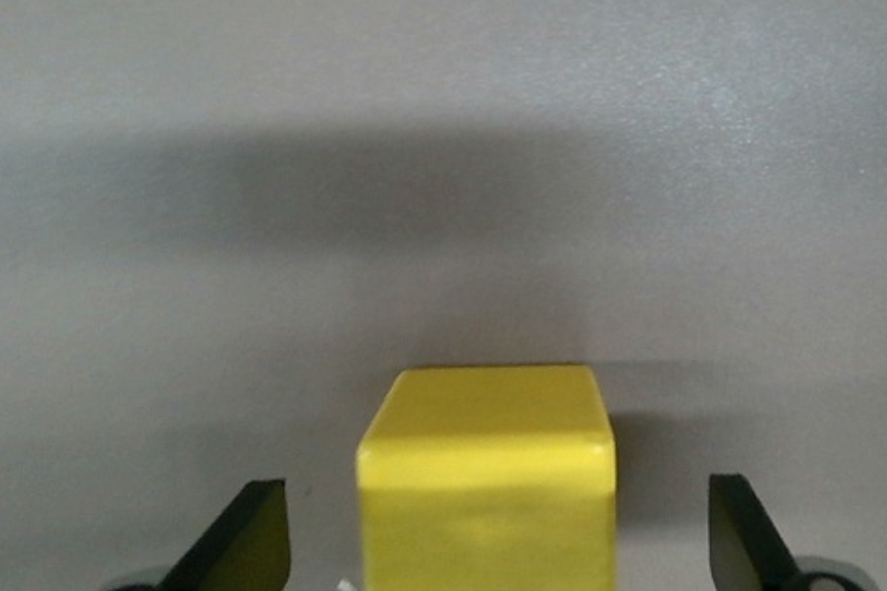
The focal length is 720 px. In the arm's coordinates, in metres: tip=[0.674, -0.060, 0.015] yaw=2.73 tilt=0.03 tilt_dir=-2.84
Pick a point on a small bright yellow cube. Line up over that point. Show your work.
Small bright yellow cube: pixel (488, 530)
Going straight down, the gripper lands at: (498, 490)
Gap right in the image ≈ -0.001 m
Gap up in the image ≈ 0.004 m
Image right, in the arm's axes = (cos(yaw), sin(yaw)) = (cos(2.73), sin(2.73)) = (-0.916, 0.400)
Image up, in the arm's axes = (-sin(yaw), cos(yaw)) = (-0.400, -0.916)
Move = gap right × image right + gap up × image up = -0.001 × (-0.916, 0.400) + 0.004 × (-0.400, -0.916) = (-0.001, -0.004) m
Target = tip + move = (0.674, -0.060) + (-0.001, -0.004) = (0.673, -0.064) m
Length of the move = √((-0.001)² + (-0.004)²) = 0.004 m
Lined up already (within 0.02 m)? 0.004 < 0.02, so yes
